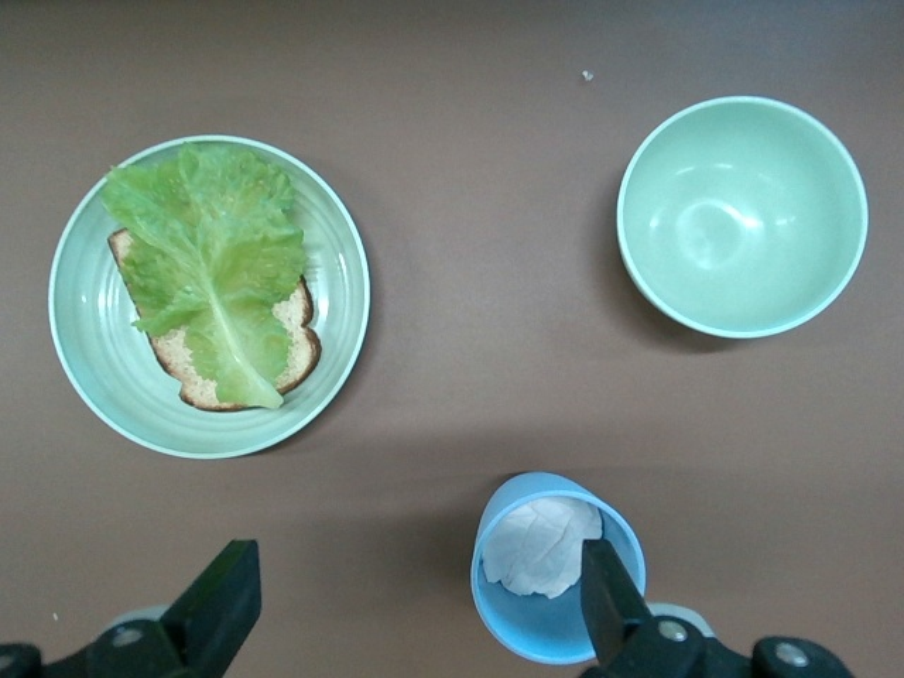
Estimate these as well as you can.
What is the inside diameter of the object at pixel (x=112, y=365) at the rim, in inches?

8

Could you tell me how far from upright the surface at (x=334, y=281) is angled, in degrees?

77

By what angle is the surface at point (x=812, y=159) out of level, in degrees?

59

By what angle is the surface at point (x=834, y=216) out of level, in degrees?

60

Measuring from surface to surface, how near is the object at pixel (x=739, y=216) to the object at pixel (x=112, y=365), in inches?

6

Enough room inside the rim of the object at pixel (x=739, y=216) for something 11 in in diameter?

no

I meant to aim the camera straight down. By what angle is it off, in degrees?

4

